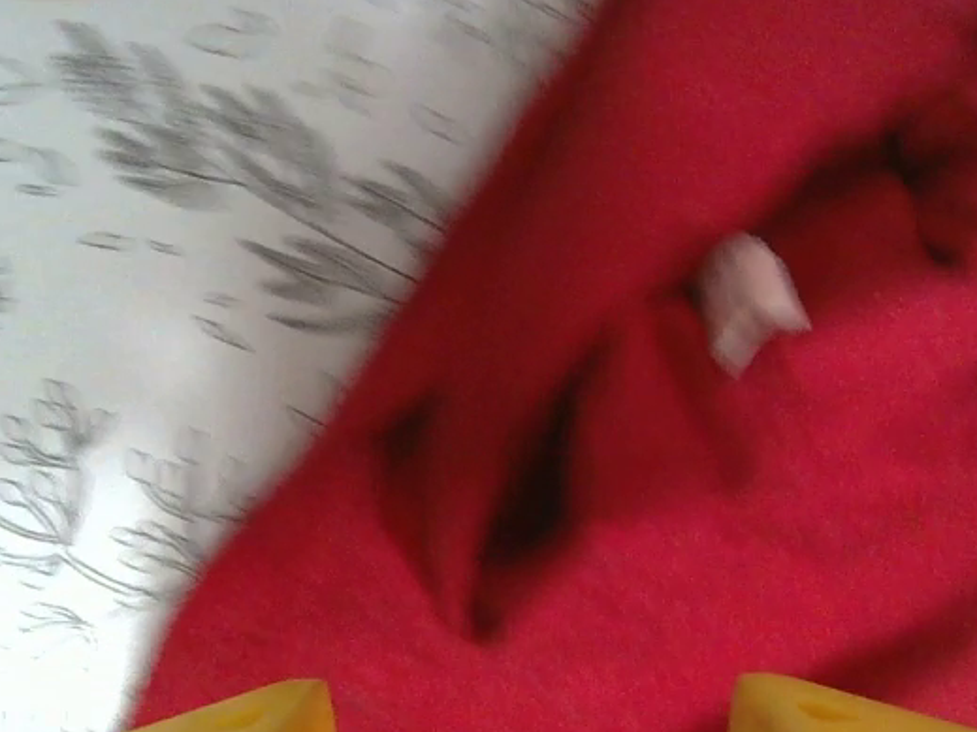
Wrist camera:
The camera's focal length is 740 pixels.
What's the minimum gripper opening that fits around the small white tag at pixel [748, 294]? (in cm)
1.7 cm
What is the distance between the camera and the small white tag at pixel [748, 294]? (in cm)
13.0 cm
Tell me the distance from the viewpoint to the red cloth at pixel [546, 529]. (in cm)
14.6 cm
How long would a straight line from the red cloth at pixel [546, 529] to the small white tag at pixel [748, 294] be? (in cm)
5.8 cm
